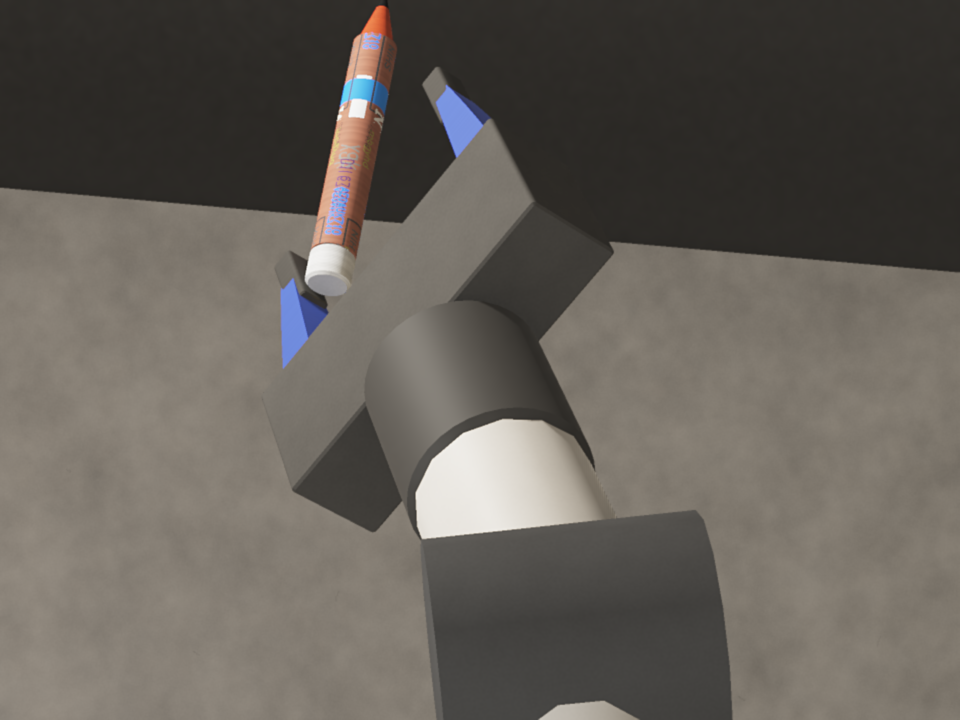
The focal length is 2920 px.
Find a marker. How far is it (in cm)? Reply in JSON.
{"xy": [352, 157], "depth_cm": 95.2}
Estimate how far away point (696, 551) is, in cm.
72.6
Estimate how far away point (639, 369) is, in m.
2.016
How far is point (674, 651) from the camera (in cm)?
71.5
